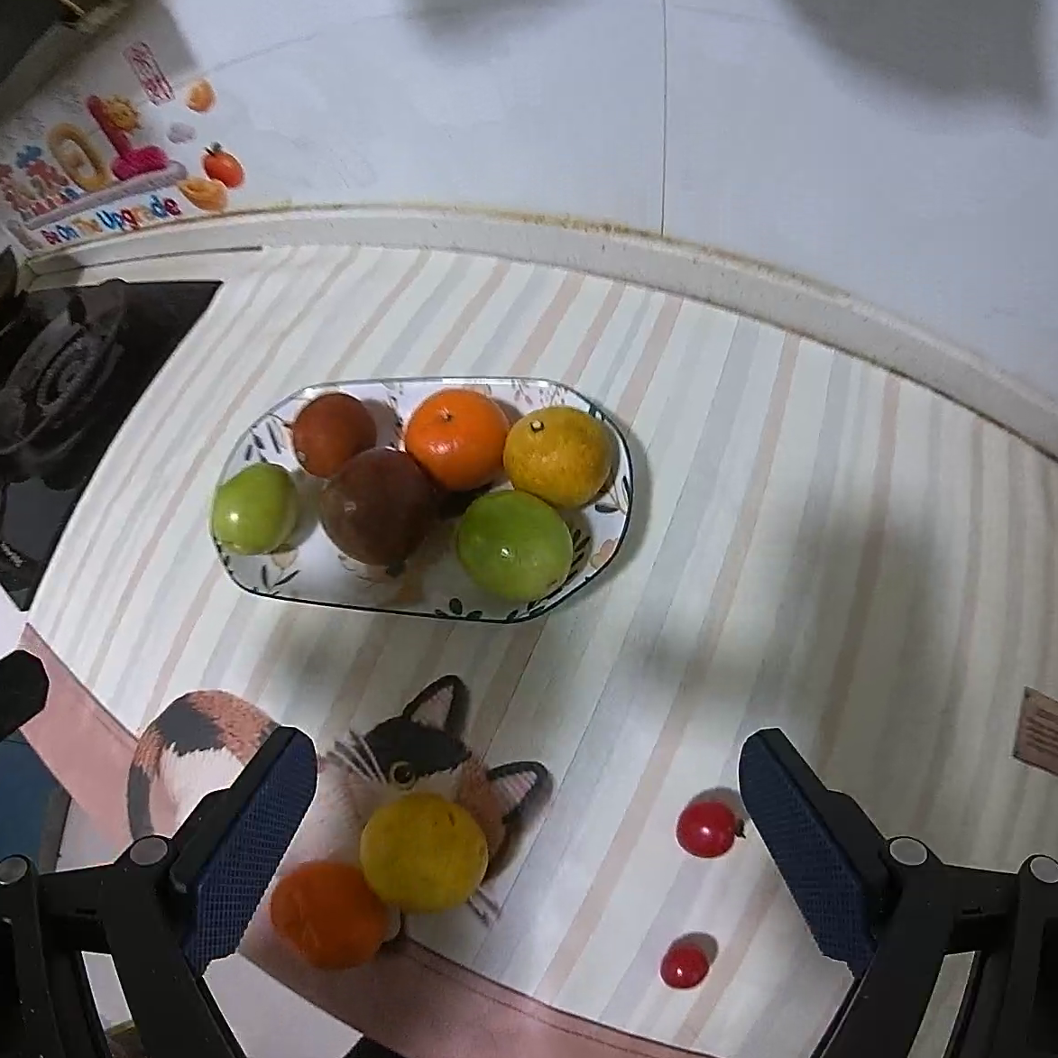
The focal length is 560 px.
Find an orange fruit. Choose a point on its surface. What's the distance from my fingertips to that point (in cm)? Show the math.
Where the fingertips would meet: pixel (530, 734), depth ≈ 12.9 cm
Orange fruit: pixel (456, 432), depth ≈ 29.8 cm
Forward = object depth - fingertip depth = 29.8 - 12.9 = 16.9 cm
Right of the fingertips ≈ -3.9 cm
Down from the fingertips ≈ -11.8 cm
Total distance = √(forward² + right² + down²) = √(16.9² + (-3.9)² + (-11.8)²) = 21.0 cm
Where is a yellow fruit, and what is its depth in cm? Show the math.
Pixel: (556, 448)
Edges: (509, 431), (608, 477)
Apparent span = √((608 - 509)² + (477 - 431)²) = 109 px
Actual span ≈ 5.7 cm
Distance from the camera = focal length · actual span / apparent span = 560 · 5.7 / 109 = 29.3 cm
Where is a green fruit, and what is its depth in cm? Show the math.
Pixel: (511, 542)
Edges: (462, 519), (569, 572)
Apparent span = √((569 - 462)² + (572 - 519)²) = 119 px
Actual span ≈ 5.9 cm
Distance from the camera = focal length · actual span / apparent span = 560 · 5.9 / 119 = 27.8 cm
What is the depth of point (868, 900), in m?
0.06
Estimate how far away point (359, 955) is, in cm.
22.9
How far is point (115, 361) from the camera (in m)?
0.46
